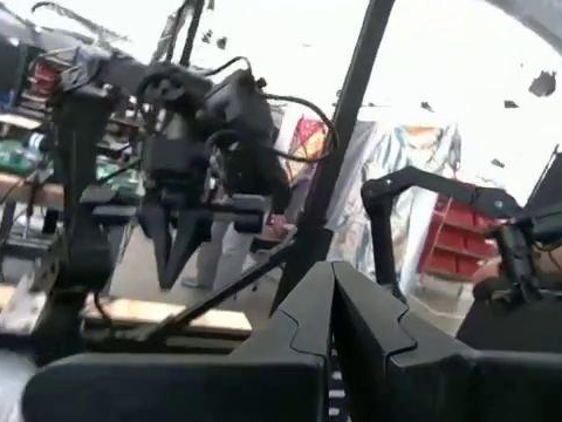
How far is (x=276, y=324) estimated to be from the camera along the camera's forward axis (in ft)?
0.224

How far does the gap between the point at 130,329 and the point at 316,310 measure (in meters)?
0.658

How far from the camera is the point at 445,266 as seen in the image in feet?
16.836

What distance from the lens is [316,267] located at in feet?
0.323

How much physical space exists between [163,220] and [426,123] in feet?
9.164

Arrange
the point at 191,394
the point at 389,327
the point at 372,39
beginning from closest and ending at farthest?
the point at 191,394
the point at 389,327
the point at 372,39

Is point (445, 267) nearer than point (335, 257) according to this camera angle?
No

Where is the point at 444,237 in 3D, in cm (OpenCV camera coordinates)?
(223.5, 36.1, 507.0)

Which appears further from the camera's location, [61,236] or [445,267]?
[445,267]

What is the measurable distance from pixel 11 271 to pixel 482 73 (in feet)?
13.405

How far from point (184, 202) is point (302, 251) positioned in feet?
1.160

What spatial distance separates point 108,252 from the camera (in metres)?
0.593

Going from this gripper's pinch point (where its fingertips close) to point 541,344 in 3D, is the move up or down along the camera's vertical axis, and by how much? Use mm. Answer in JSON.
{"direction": "down", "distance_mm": 564}

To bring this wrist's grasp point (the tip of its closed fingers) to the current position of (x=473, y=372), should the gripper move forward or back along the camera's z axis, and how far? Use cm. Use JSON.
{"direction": "back", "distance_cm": 7.2}

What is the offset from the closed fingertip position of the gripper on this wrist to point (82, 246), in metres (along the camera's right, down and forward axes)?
(-0.308, 0.033, 0.464)

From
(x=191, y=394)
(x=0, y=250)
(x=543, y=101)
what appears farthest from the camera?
(x=543, y=101)

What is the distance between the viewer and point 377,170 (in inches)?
127.91

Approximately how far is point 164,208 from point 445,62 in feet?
12.394

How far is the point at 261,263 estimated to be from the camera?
68.5 centimetres

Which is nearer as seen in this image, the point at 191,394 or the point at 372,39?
the point at 191,394

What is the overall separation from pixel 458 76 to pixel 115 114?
3.664 meters

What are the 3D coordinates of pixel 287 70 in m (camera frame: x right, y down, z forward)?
(0.074, -1.512, 4.113)

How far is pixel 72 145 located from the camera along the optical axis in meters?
0.589

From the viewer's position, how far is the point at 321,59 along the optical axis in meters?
4.069

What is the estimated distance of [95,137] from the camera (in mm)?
611

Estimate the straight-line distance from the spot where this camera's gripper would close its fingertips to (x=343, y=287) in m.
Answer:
0.023

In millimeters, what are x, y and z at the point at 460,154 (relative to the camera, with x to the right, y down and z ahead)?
(1225, -387, 2521)
